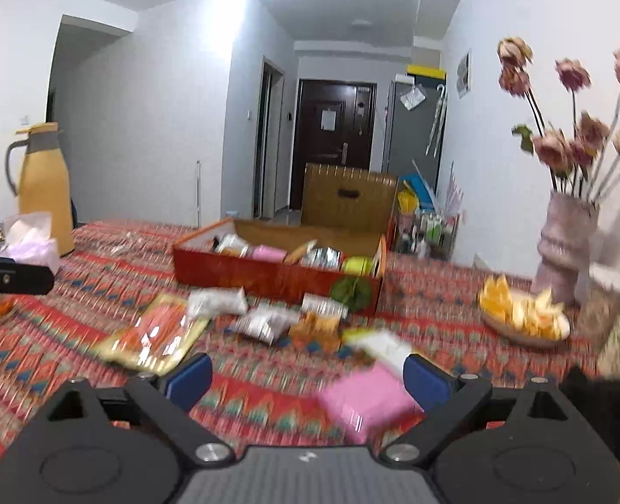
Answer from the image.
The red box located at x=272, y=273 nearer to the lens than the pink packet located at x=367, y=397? No.
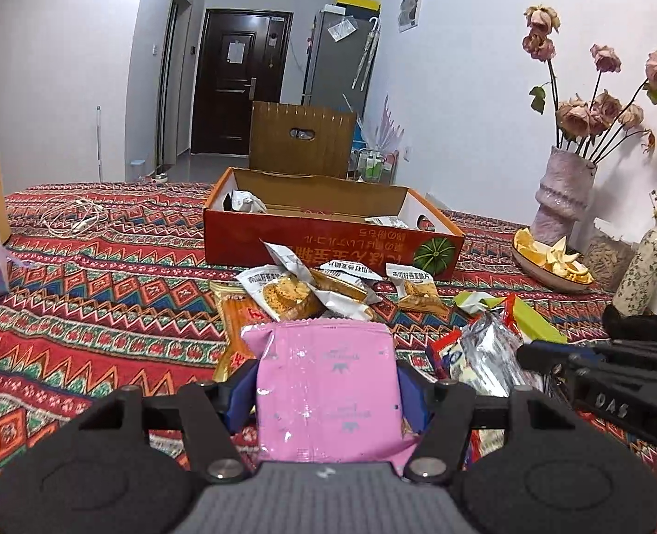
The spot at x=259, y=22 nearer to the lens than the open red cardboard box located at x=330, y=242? No.
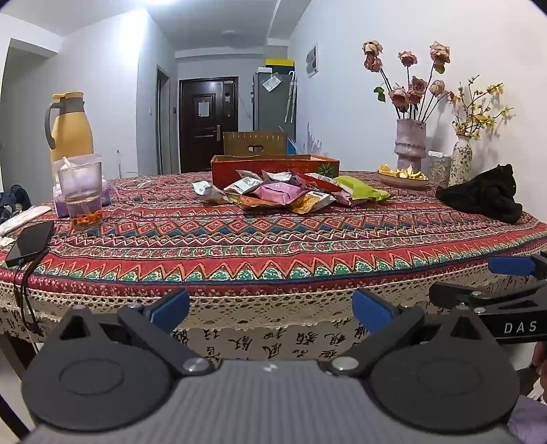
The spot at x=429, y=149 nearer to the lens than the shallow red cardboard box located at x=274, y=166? No.
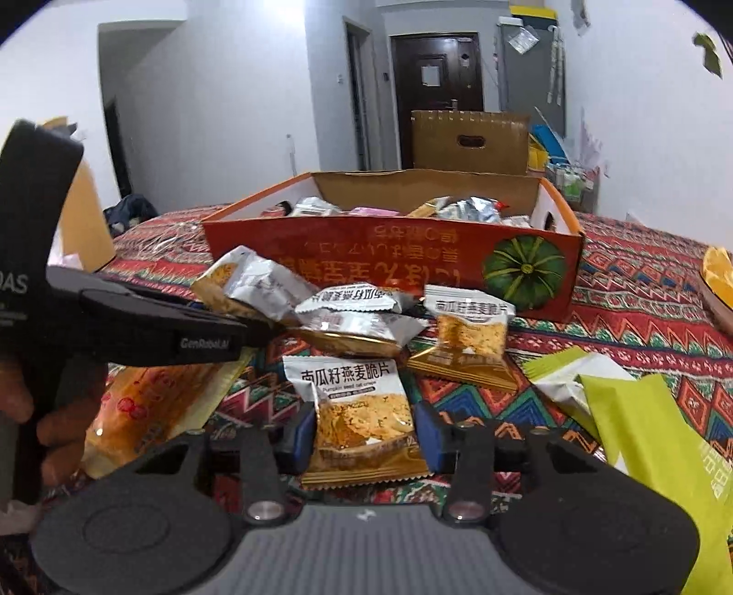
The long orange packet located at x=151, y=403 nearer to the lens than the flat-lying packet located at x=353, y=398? No.
